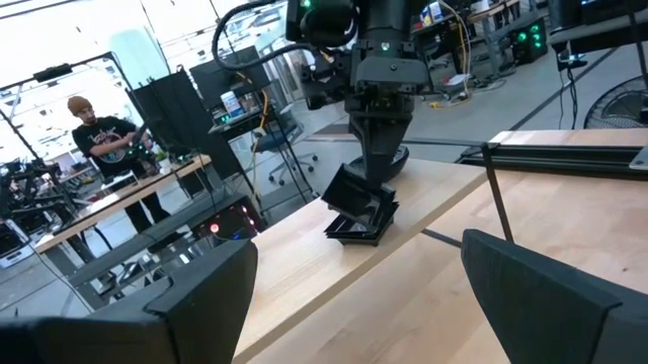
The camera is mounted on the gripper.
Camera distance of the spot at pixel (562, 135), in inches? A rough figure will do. It's about 26 inches away.
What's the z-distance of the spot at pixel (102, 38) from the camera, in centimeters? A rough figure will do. It's 337 centimeters away.
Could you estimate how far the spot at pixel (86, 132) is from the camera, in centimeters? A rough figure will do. 278 centimeters from the camera.
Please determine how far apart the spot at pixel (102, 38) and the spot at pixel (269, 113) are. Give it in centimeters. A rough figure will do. ~206 centimeters
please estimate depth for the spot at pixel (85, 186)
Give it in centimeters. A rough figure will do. Somewhere near 281 centimeters.
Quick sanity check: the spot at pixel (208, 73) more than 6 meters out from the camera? No
